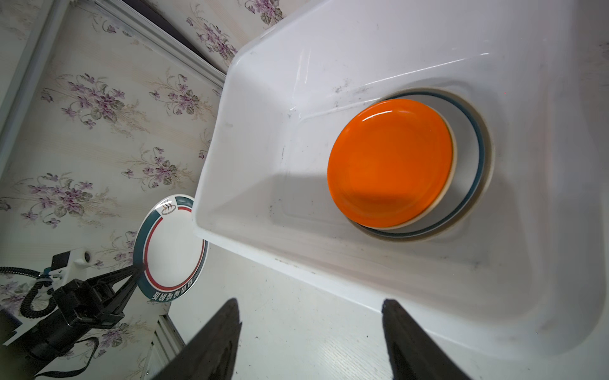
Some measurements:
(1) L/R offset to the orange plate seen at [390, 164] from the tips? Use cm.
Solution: right by 10cm
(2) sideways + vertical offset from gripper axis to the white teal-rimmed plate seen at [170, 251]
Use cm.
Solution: left by 26cm / down by 20cm
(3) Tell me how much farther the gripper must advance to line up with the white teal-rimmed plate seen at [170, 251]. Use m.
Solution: 0.25m
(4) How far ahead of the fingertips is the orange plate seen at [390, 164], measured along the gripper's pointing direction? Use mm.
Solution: 186mm
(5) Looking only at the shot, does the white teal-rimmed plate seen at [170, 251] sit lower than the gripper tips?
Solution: no
